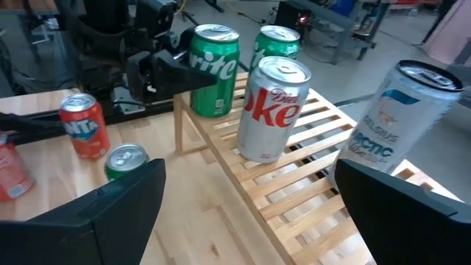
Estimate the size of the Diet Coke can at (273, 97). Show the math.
Actual size: about 12.5 cm
Edges: (248, 158), (289, 59)
Apparent size = sqrt((289 - 248)^2 + (158 - 59)^2) = 107 px
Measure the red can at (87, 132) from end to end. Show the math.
Actual size: about 12.6 cm
Edges: (75, 94), (95, 157)
Apparent size = sqrt((95 - 75)^2 + (157 - 94)^2) = 66 px
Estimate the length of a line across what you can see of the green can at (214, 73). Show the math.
Actual size: about 12.5 cm
Edges: (214, 24), (214, 117)
Apparent size = 117 - 24 = 93 px
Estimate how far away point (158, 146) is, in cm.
53.3
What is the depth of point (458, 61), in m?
2.173
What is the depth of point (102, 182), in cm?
44.6
